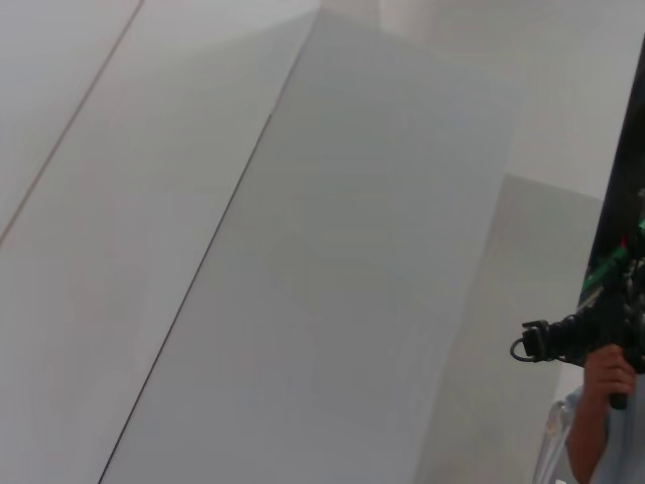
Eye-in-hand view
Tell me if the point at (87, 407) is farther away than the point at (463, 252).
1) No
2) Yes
1
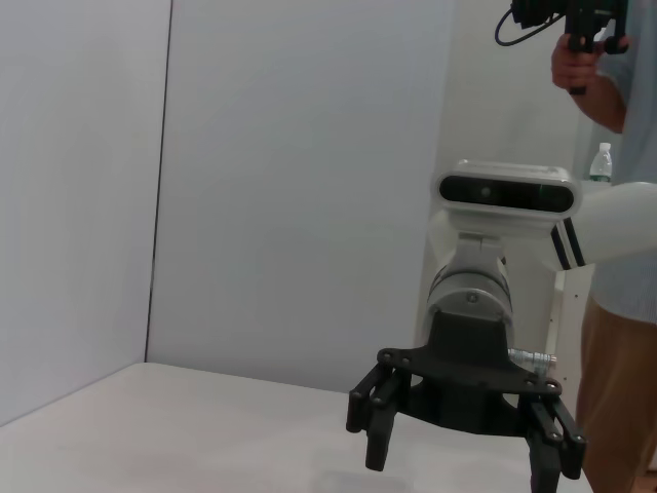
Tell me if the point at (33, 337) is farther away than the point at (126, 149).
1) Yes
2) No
2
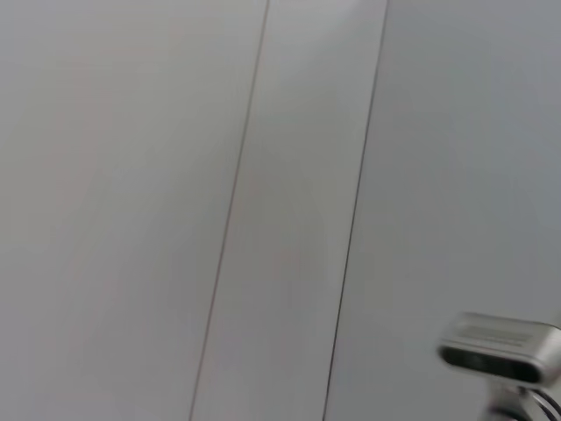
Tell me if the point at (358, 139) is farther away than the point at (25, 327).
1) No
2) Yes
2
